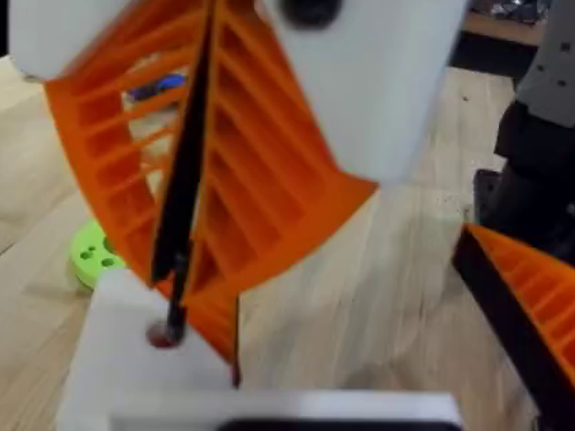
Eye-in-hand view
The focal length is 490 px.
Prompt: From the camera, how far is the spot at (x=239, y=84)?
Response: around 11.9 centimetres

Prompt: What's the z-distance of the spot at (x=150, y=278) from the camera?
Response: around 14.3 centimetres

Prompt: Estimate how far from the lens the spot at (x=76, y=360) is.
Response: around 11.5 centimetres

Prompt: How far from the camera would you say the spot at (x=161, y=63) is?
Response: around 11.6 centimetres

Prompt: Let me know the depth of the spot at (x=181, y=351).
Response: around 12.7 centimetres

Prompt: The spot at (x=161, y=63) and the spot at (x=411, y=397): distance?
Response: around 9.3 centimetres

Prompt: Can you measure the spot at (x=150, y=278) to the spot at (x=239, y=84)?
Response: around 6.3 centimetres

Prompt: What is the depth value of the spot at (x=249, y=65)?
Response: around 11.3 centimetres

